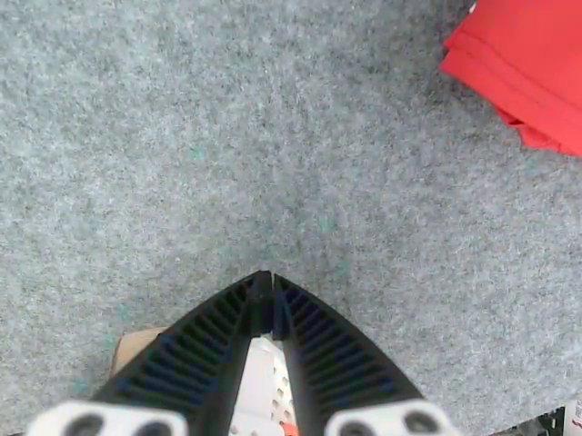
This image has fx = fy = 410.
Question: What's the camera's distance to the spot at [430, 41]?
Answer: 18.5cm

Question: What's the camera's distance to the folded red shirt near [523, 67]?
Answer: 16.5cm

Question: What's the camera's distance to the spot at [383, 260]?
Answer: 22.1cm

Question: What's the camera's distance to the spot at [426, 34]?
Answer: 18.4cm

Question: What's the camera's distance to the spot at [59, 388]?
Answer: 25.6cm

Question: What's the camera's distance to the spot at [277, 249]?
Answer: 22.2cm

